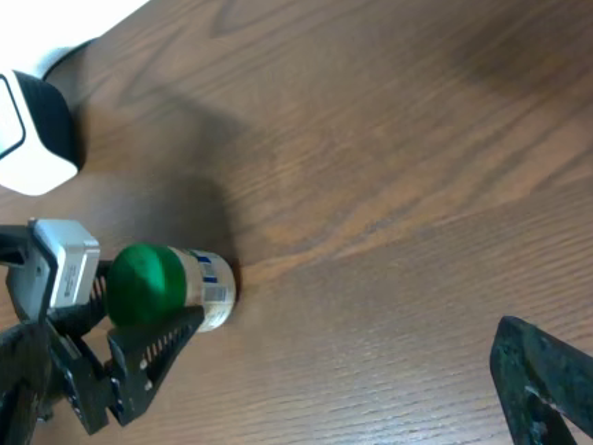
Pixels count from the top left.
The left/right gap between the gripper fingers and the bottle seen at (164, 287) measures 0.066 meters to the left.
The axial distance from the jaws to the bottle seen at (164, 287) is 0.172 meters.
